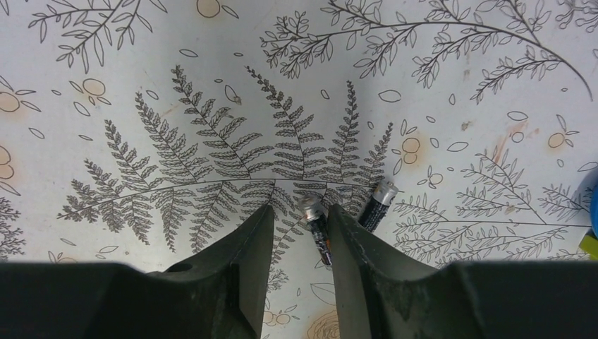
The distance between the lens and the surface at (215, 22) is 11.8 centimeters.
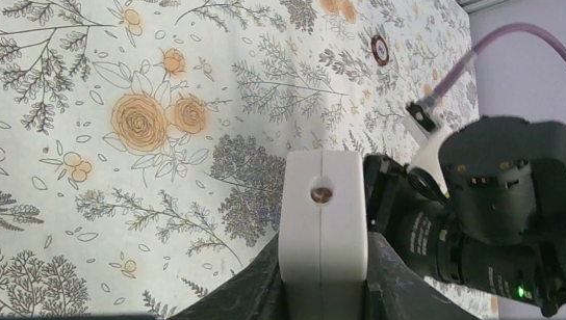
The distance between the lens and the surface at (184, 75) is 34.1 centimeters.
